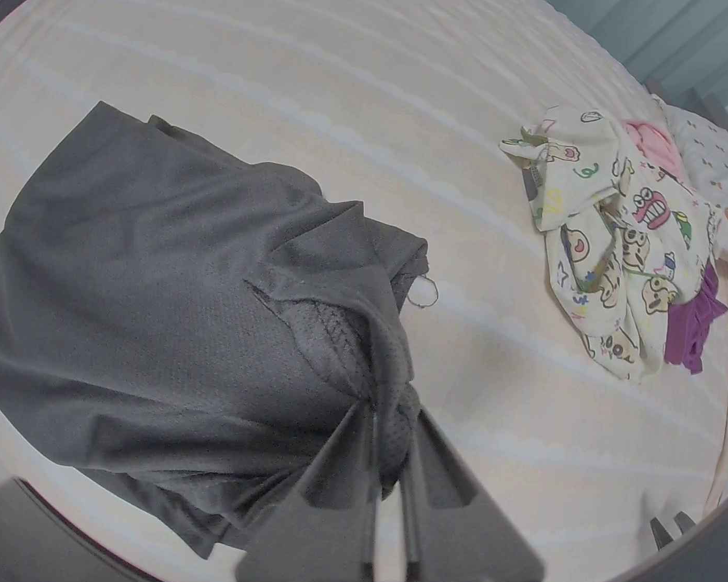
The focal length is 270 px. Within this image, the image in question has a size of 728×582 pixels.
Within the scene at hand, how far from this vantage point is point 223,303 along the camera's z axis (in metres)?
0.135

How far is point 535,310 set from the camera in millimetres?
187

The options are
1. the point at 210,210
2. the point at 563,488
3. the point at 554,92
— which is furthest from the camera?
the point at 554,92

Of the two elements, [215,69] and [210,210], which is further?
[215,69]

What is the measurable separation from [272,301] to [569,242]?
232 millimetres

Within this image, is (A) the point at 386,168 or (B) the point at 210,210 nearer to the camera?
(B) the point at 210,210

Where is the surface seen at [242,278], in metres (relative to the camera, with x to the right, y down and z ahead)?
(-0.064, -0.006, 0.138)

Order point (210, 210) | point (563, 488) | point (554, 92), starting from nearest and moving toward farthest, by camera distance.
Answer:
point (210, 210)
point (563, 488)
point (554, 92)

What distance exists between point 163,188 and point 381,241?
0.439ft

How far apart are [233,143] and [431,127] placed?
158 mm

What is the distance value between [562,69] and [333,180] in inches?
19.53

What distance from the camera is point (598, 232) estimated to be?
17.7 cm

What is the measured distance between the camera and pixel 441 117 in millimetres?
205

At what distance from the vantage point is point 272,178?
14.6 cm

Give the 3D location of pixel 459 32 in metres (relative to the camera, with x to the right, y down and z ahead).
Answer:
(0.121, -0.344, 0.250)

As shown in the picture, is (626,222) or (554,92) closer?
(626,222)

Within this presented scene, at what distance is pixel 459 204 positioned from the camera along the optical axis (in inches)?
7.45

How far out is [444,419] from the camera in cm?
15.8

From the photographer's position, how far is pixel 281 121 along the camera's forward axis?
173 mm

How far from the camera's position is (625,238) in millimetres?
167

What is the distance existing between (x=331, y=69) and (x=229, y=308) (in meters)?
0.214

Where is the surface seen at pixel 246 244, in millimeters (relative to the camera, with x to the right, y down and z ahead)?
(-63, -24, 138)

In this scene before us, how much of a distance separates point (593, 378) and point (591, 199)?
0.522ft
